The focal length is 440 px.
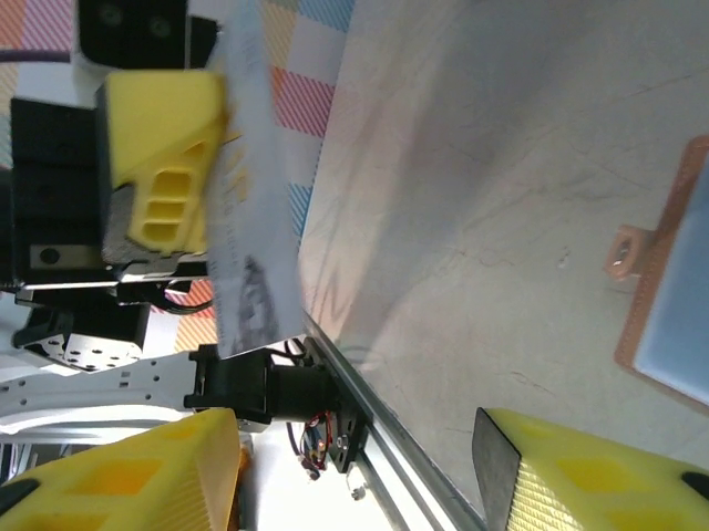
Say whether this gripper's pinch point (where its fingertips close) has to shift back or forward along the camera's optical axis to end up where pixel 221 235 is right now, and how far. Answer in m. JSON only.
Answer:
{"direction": "forward", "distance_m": 0.030}

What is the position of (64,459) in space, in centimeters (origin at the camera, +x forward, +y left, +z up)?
(7.0, 4.6, -3.1)

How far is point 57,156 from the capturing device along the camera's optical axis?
15.5 cm

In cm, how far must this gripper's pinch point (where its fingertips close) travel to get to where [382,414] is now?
31.4

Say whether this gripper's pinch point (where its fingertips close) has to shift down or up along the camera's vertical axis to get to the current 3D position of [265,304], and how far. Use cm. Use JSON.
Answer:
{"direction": "up", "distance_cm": 2.6}

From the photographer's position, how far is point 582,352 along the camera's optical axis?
0.719 ft

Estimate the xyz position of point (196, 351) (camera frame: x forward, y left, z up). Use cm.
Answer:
(44.4, 15.6, -8.6)

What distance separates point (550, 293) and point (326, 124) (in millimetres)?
585

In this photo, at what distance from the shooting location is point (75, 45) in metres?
0.165

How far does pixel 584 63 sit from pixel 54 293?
331mm

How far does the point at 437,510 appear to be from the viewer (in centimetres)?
29.9

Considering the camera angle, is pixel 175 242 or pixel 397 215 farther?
pixel 397 215

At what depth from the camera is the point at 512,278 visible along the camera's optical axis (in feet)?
0.890

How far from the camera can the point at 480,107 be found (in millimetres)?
330

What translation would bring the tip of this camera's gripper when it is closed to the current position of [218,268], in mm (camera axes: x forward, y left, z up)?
(31, 39, 35)

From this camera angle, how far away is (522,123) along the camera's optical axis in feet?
0.936

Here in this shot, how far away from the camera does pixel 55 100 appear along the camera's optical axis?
0.598 metres

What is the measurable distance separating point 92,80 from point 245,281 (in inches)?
5.05

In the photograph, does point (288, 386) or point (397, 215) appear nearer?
point (397, 215)

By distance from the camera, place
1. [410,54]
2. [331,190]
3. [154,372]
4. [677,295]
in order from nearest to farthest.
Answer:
[677,295], [154,372], [410,54], [331,190]

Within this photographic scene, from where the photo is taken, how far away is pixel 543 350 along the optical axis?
241 mm

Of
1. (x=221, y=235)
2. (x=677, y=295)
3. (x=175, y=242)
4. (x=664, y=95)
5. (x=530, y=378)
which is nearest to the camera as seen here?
(x=221, y=235)

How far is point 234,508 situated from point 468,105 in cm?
75.6

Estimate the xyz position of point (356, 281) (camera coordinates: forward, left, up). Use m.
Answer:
(0.490, -0.008, -0.016)

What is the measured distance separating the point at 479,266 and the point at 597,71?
134mm

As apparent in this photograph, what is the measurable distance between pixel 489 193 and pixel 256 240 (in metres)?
0.238
